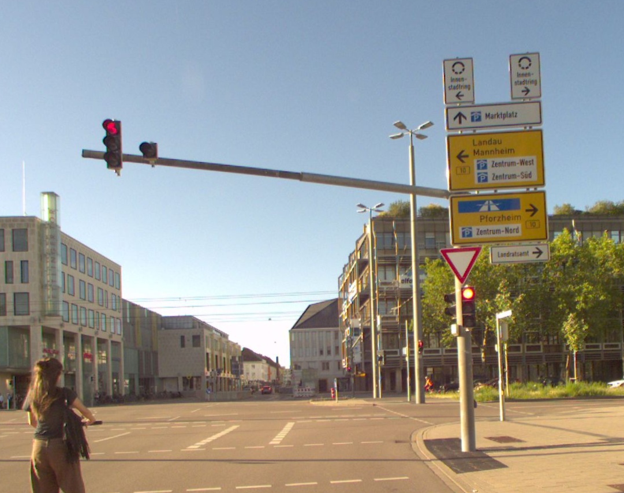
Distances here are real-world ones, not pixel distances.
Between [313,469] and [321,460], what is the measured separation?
1001 millimetres

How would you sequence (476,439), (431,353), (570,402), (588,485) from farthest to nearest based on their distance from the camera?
(431,353) → (570,402) → (476,439) → (588,485)

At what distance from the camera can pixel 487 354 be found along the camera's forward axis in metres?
65.9

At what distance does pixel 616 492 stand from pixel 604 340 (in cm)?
6818

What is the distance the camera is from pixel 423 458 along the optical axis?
991 cm

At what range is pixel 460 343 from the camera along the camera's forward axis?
217 ft

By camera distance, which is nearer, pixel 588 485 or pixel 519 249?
pixel 588 485

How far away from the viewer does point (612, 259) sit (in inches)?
2163

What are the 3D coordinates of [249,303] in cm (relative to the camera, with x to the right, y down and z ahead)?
(-405, 379, 3723)

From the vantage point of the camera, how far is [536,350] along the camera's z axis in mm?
65182

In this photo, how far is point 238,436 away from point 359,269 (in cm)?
5412

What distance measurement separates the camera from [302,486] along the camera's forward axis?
7.41 metres

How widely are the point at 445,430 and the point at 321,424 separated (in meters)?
5.08

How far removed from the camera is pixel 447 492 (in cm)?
682

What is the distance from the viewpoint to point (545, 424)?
15.3 m

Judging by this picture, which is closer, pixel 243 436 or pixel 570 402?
pixel 243 436

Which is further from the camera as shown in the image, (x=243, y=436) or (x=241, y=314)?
(x=241, y=314)

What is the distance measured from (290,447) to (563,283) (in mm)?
51850

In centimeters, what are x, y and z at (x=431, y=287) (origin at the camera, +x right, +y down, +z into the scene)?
(1229, 417, 5714)

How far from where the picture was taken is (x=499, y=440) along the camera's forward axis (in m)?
12.0

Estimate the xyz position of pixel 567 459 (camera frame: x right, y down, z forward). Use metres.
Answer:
(4.24, 3.40, 8.54)

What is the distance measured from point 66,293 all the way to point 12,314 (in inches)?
338

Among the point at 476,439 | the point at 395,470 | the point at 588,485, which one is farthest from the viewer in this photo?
the point at 476,439
